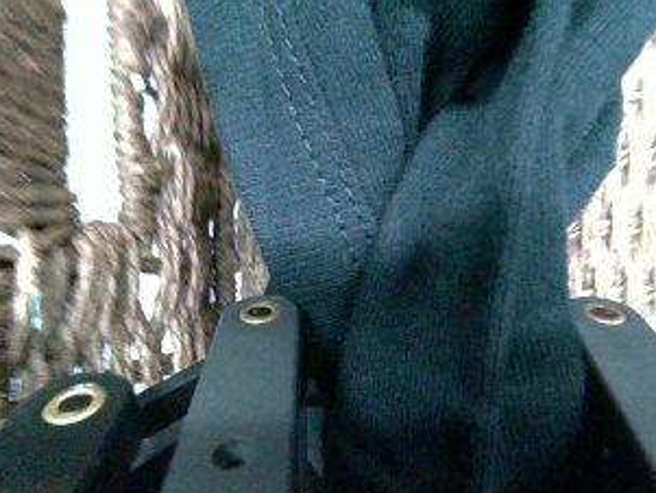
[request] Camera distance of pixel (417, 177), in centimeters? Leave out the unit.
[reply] 7.8
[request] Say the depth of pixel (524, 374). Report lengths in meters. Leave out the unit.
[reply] 0.064
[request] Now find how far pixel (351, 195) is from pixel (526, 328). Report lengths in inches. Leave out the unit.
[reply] 1.4
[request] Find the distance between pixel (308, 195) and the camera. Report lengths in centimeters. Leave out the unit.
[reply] 8.3
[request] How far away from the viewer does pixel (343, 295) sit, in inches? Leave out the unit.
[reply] 3.3
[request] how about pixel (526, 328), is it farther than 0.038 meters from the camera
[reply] Yes
